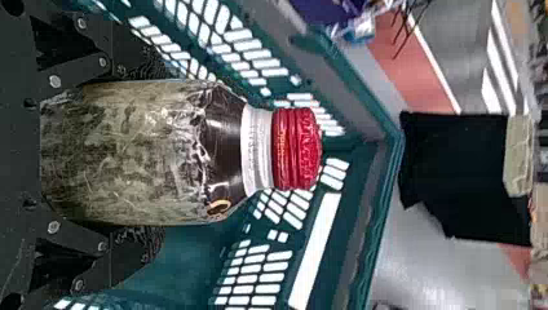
Input: How much greater is the camera distance to the spot at column 222, row 279 than to the slotted crate walls located at column 380, row 187? Round it. Answer in a sentence.
Output: Depth difference is 12 cm.
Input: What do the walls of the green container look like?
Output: They have a grid of slotted openings.
Input: what depth is the spot at column 282, row 22 at
Round it. Tell me briefly.
Output: Maybe 24 cm.
Input: How far is it from the spot at column 256, row 88 over to the spot at column 282, row 22? Round it. Tell me briefly.
Output: Straight line: 11 cm.
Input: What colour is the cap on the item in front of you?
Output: The cap is red.
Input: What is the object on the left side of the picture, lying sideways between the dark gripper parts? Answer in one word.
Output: Bottle
